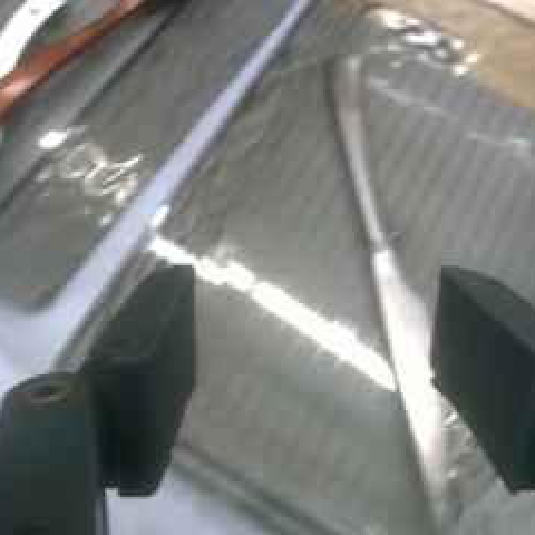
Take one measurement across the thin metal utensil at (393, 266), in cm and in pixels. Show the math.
Physical size ≈ 22.4 cm
Edges: (345, 56), (447, 499)
Size in pixels = √((447 − 345)² + (499 − 56)²) = 455 px
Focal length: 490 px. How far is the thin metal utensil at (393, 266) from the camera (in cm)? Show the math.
Depth = focal length × physical size / size in pixels = 490 × 22.4 / 455 = 24.1 cm
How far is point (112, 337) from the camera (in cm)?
7.4
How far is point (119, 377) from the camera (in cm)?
6.8
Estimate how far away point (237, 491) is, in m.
0.208
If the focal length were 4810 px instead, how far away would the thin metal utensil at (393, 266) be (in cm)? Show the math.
Depth = focal length × physical size / size in pixels = 4810 × 22.4 / 455 = 236.8 cm
